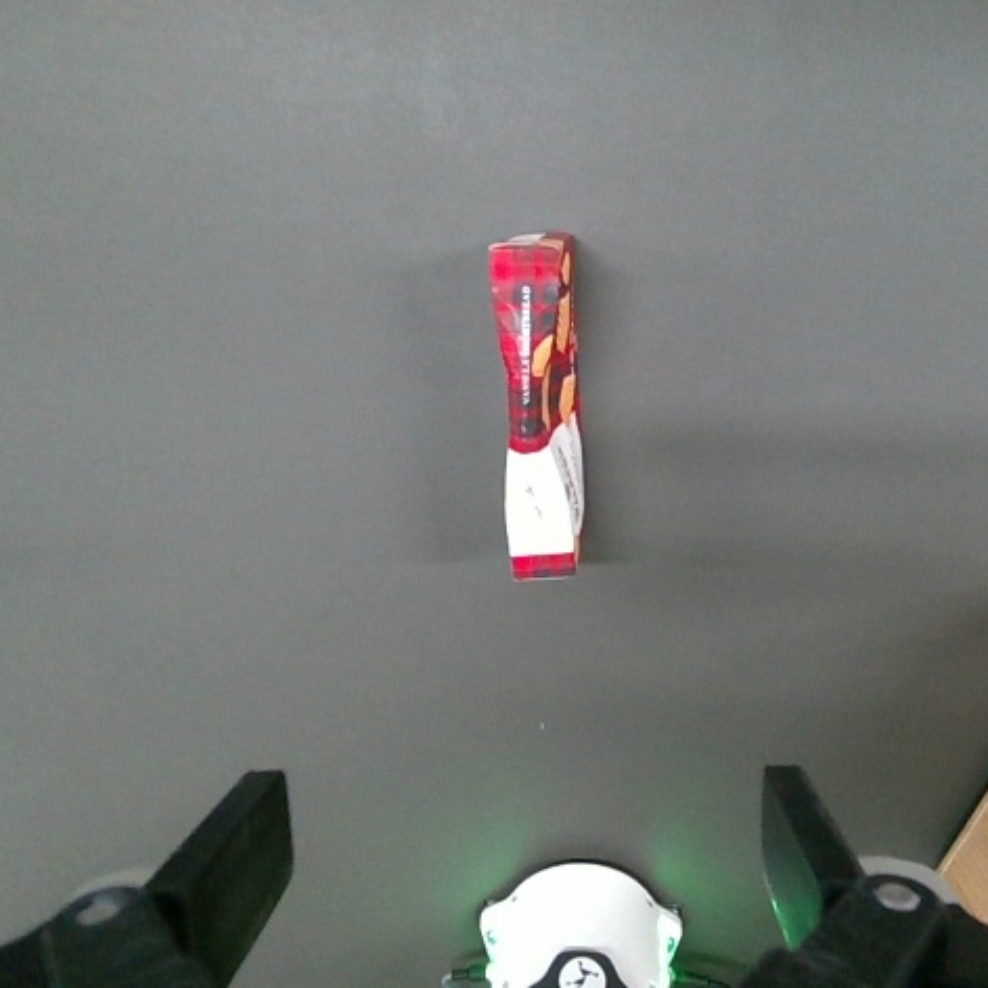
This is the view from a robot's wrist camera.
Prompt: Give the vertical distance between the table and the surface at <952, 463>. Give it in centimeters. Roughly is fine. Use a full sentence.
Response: Measured up from the table, the surface at <952, 463> is at 0 cm.

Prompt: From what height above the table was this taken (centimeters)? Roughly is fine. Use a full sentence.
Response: The lens's height over the table is 58 cm.

